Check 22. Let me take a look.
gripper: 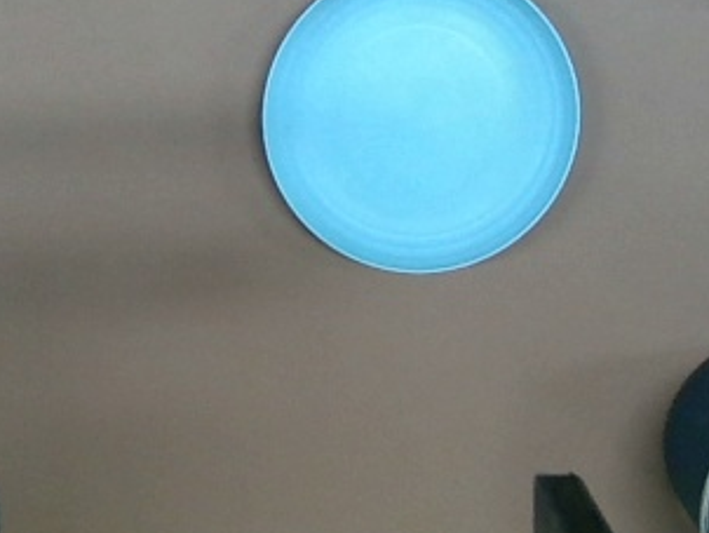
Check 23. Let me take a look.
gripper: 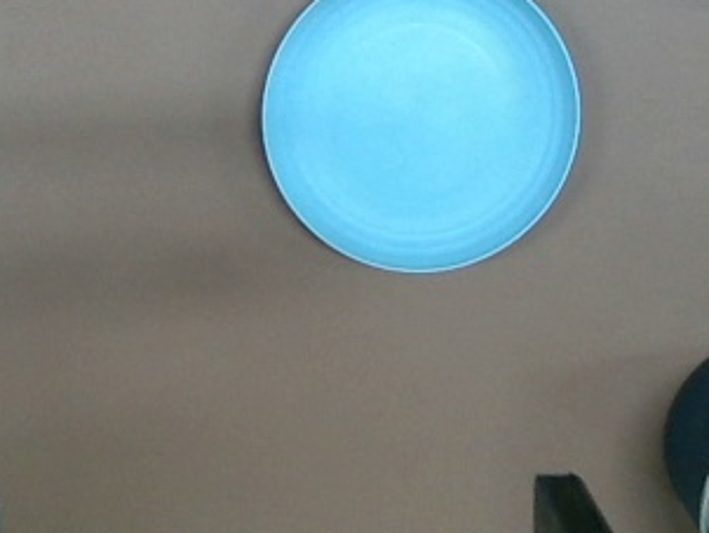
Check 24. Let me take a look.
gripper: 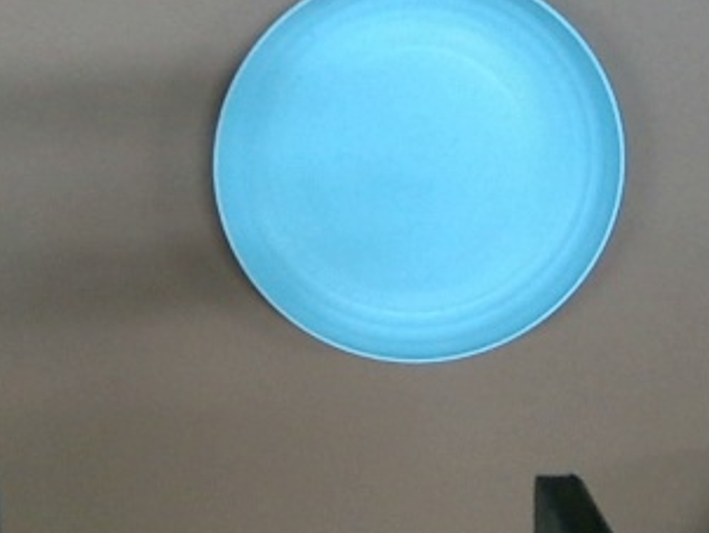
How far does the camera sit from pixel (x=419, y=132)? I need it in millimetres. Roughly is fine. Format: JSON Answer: {"estimate_mm": 449}
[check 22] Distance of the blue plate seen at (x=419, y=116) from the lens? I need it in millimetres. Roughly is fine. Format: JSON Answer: {"estimate_mm": 580}
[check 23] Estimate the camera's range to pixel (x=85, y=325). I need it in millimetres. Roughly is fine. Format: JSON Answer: {"estimate_mm": 626}
